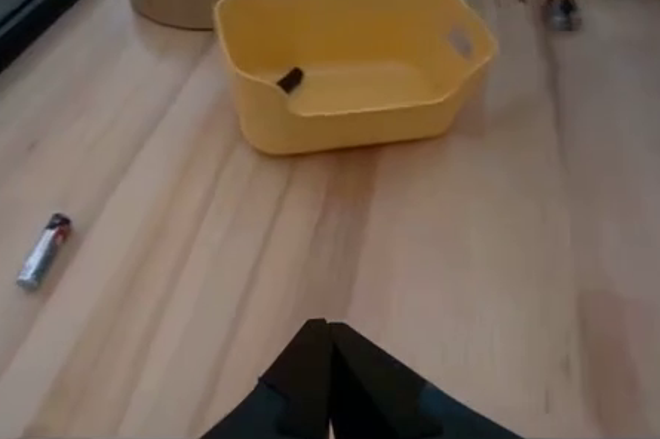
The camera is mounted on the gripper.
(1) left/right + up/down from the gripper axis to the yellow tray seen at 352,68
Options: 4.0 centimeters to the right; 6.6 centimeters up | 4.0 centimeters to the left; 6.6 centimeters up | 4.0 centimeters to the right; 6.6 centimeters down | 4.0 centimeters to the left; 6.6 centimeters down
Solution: 4.0 centimeters to the right; 6.6 centimeters up
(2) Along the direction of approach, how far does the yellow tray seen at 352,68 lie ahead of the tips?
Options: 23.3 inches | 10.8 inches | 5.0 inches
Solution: 10.8 inches
